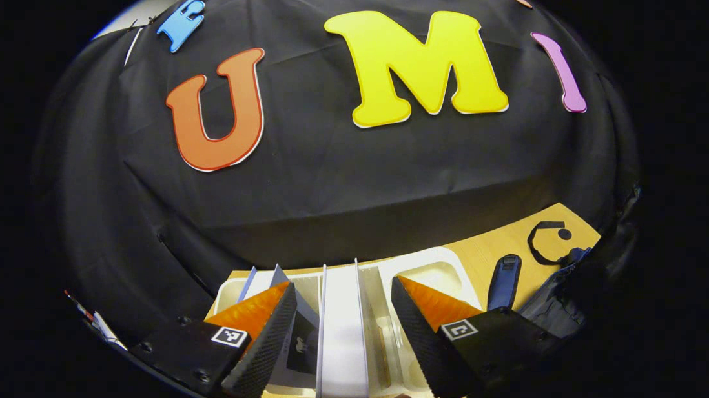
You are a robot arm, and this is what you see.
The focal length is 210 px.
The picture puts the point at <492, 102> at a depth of 0.30 meters.
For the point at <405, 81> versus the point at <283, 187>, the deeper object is the point at <283, 187>.
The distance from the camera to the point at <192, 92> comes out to 0.28 meters.
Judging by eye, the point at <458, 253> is 0.42 meters from the camera.
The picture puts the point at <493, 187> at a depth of 0.37 meters.
